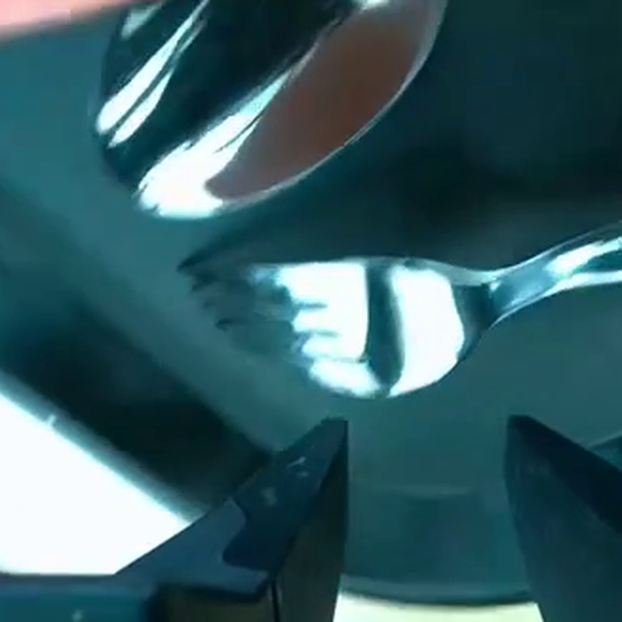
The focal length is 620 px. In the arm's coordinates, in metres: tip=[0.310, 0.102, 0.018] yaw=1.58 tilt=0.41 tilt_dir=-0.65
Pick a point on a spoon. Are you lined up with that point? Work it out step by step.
Spoon: pixel (265, 99)
Going straight down, the gripper lands at: (460, 357)
Offset right in the image ~ -0.038 m
Offset up in the image ~ 0.050 m
Image right, in the arm's axes = (cos(yaw), sin(yaw)) = (cos(1.58), sin(1.58)) = (-0.009, 1.000)
Image up, in the arm's axes = (-sin(yaw), cos(yaw)) = (-1.000, -0.009)
Move = offset right * image right + offset up * image up = -0.038 * (-0.009, 1.000) + 0.050 * (-1.000, -0.009) = (-0.050, -0.038) m
Target = tip + move = (0.310, 0.102) + (-0.050, -0.038) = (0.260, 0.064) m
Distance to move = sqrt((-0.050)**2 + (-0.038)**2) = 0.063 m
Lined up (within 0.02 m)? 0.063 >= 0.02, so no
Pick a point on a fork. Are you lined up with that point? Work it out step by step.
Fork: pixel (529, 280)
Going straight down, the gripper lands at: (460, 357)
Offset right in the image ~ 0.011 m
Offset up in the image ~ 0.021 m
Image right, in the arm's axes = (cos(yaw), sin(yaw)) = (cos(1.58), sin(1.58)) = (-0.009, 1.000)
Image up, in the arm's axes = (-sin(yaw), cos(yaw)) = (-1.000, -0.009)
Move = offset right * image right + offset up * image up = 0.011 * (-0.009, 1.000) + 0.021 * (-1.000, -0.009) = (-0.021, 0.011) m
Target = tip + move = (0.310, 0.102) + (-0.021, 0.011) = (0.289, 0.113) m
Distance to move = sqrt((-0.021)**2 + 0.011**2) = 0.024 m
Lined up (within 0.02 m)? 0.024 >= 0.02, so no
